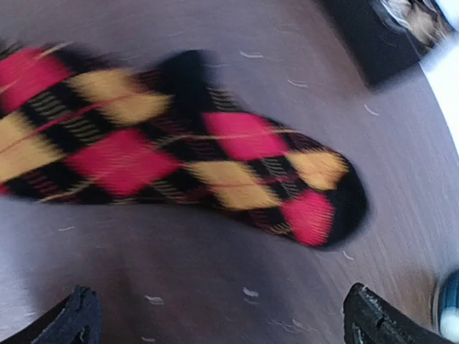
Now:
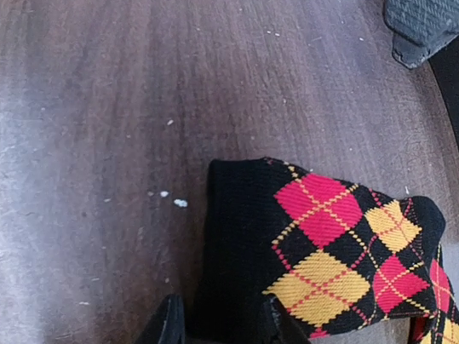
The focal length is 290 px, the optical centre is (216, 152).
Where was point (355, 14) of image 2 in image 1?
out of view
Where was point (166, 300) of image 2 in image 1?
on the gripper
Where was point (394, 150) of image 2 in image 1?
[231, 25]
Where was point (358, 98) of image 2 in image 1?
out of view
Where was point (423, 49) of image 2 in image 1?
out of view
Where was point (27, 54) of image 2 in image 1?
out of view
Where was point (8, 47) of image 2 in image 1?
out of view
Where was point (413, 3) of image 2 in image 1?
out of view
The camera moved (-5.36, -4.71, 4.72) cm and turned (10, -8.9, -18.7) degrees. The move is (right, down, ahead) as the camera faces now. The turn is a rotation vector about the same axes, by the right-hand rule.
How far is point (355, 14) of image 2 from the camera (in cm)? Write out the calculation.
In image 1: out of view, so can't triangulate
Estimated depth: about 20.9 cm
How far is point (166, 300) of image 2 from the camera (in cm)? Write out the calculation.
In image 1: it moves with the camera, so can't triangulate
Estimated depth: about 8.4 cm
